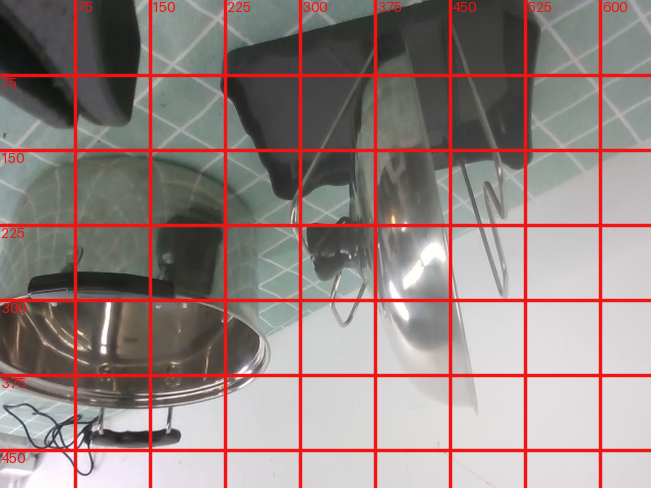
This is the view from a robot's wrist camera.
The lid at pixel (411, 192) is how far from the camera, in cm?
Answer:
29.6 cm
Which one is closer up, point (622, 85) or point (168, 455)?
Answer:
point (622, 85)
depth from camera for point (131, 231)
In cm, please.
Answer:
43.3 cm
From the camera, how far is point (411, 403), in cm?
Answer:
59.2 cm
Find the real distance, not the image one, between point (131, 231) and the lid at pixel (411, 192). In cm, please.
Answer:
22.6 cm
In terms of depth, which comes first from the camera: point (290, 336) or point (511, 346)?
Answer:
point (511, 346)
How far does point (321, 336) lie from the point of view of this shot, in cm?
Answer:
72.0 cm
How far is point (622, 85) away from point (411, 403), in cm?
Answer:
33.4 cm
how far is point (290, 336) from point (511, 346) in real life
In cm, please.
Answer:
30.2 cm
